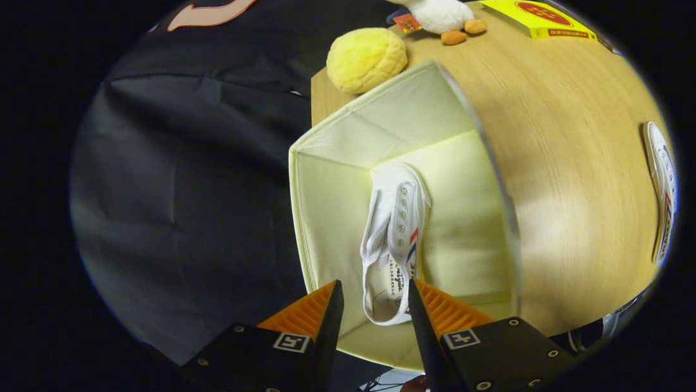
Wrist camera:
1. what is distance of the point at (314, 91) to the camera
55.9 centimetres.
2. How far into the scene is the yellow plush ball seen at (366, 59), counting from the camera?
27.6 centimetres.
3. What's the spatial distance between the point at (259, 127) and the yellow plush ball seen at (366, 59)?
66.2 centimetres.
4. Does the point at (343, 103) appear closer to the camera than the open storage box seen at (326, 216) in this picture?
Nope.
